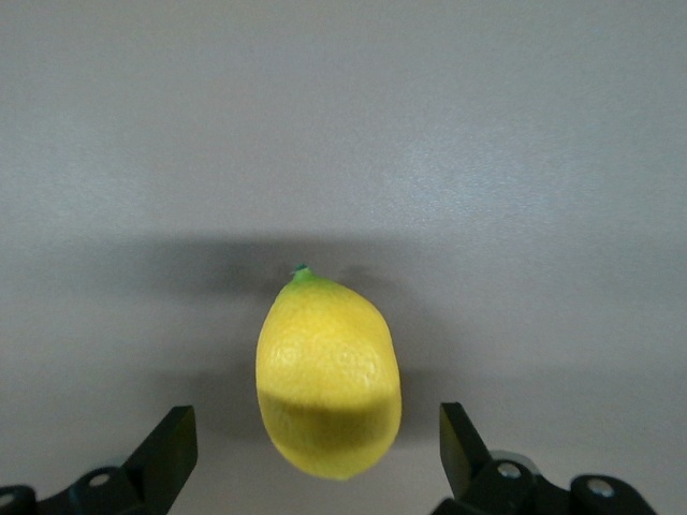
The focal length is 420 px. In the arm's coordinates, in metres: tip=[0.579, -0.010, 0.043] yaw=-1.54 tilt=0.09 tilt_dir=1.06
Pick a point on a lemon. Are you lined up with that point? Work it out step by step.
Lemon: at (326, 374)
Where the gripper would land: (318, 410)
Gap right in the picture ≈ 0.005 m
Gap up in the picture ≈ 0.019 m
Picture right, in the arm's axes = (cos(yaw), sin(yaw)) = (cos(-1.54), sin(-1.54)) = (0.031, -1.000)
Picture up, in the arm's axes = (-sin(yaw), cos(yaw)) = (1.000, 0.031)
Move = gap right × picture right + gap up × picture up = 0.005 × (0.031, -1.000) + 0.019 × (1.000, 0.031) = (0.019, -0.004) m
Goal = tip + move = (0.579, -0.010) + (0.019, -0.004) = (0.598, -0.014) m
Length of the move = √(0.019² + (-0.004)²) = 0.019 m
Lined up (within 0.02 m)? 0.019 < 0.02, so yes
